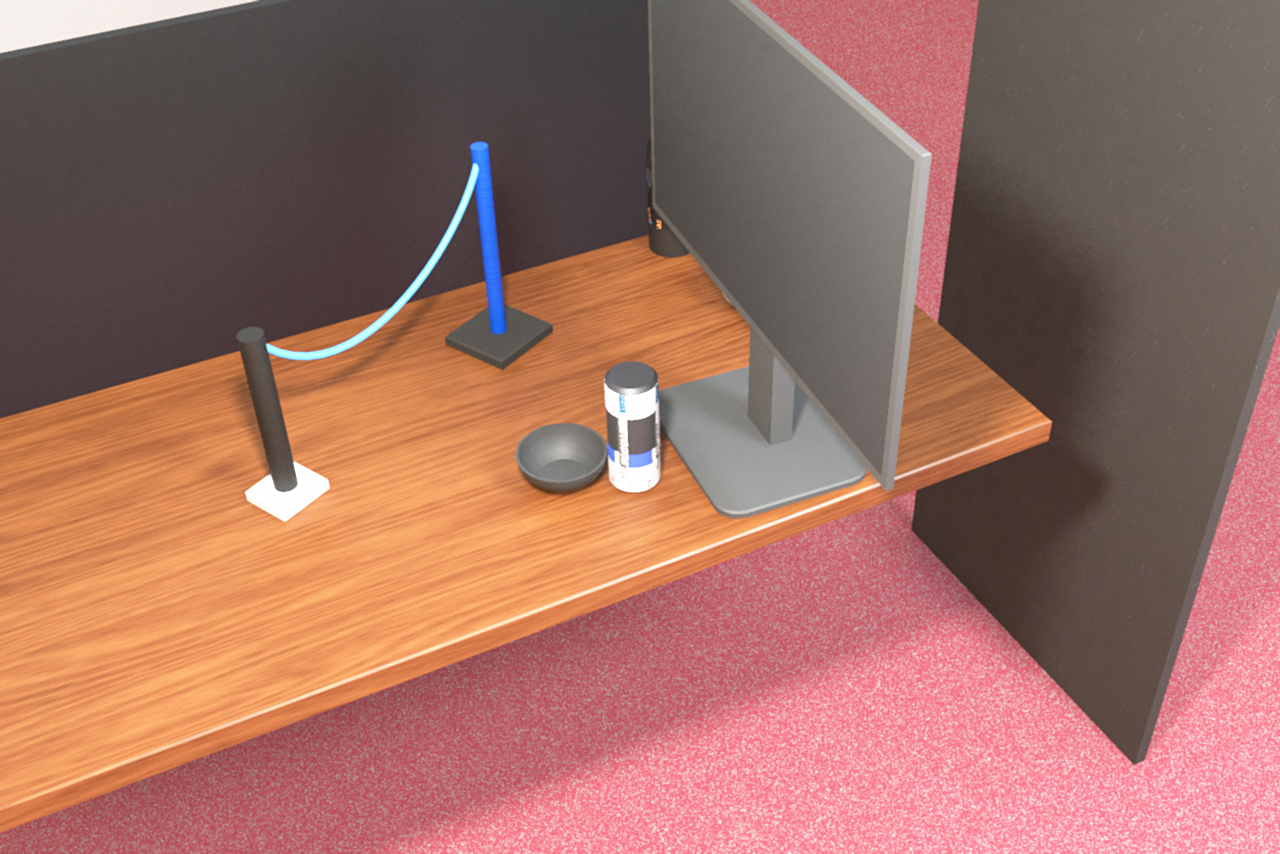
Operator: How much distance separates the camera from the monitor at (785, 255)? Tell me briefly.
Robot: Roughly 1.32 m.
Operator: Check whether the distance from the camera to the can at (633, 426) exceeds 3 m.
Robot: no
Operator: I wonder if the spot at pixel (826, 535) is further away from the camera than the spot at pixel (636, 357).
Robot: yes
Operator: How far from the camera would you say the bowl at (561, 456) is? Tell me briefly.
Robot: It's about 1.52 m away.
Operator: What is the distance between the camera and the spot at pixel (682, 166)? Tell me briefly.
Robot: Maybe 1.51 m.
Operator: The spot at pixel (682, 166) is how far from the monitor at (785, 255)? Tell me briefly.
Robot: About 0.24 m, straight-line.
